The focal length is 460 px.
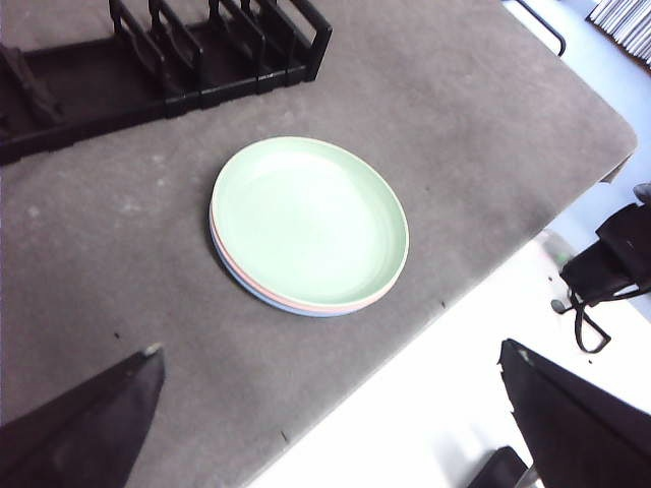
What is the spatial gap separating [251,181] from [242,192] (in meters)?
0.018

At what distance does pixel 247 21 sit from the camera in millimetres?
526

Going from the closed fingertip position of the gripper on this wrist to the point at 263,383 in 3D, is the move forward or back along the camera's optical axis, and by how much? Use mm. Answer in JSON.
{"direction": "forward", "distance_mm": 271}

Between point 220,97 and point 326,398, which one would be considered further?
point 220,97

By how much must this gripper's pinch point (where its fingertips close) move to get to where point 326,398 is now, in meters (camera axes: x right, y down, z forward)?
(-0.007, 0.106, 0.282)

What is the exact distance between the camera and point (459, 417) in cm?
44.3

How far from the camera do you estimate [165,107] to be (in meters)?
0.495

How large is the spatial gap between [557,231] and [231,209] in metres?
0.450

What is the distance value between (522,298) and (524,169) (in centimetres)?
22.5

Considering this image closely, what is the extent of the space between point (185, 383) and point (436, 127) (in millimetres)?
483

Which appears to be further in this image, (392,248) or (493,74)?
(493,74)

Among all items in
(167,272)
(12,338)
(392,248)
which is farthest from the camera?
(392,248)

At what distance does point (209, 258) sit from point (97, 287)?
97 mm

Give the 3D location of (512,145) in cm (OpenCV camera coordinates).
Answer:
(27.0, -14.8, 69.9)

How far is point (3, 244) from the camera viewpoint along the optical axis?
38.4cm

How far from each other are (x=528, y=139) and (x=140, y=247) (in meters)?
0.588

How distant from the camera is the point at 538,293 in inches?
22.09

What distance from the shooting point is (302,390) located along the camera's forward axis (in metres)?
0.402

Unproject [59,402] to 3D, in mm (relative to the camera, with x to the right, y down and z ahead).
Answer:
(-54, 31, 91)

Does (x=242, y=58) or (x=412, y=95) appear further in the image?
(x=412, y=95)

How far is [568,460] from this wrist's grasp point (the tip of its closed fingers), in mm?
57

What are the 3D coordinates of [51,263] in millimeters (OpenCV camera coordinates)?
(-236, 17, 389)

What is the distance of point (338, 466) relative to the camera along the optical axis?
38.3 cm

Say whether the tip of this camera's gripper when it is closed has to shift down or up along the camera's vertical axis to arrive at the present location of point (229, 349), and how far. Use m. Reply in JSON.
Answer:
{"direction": "down", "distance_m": 0.062}

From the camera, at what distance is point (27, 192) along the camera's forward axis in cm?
41.4

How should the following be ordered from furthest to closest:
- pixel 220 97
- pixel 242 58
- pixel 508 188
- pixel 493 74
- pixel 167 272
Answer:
pixel 493 74
pixel 508 188
pixel 242 58
pixel 220 97
pixel 167 272

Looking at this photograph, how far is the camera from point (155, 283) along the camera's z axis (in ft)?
1.345
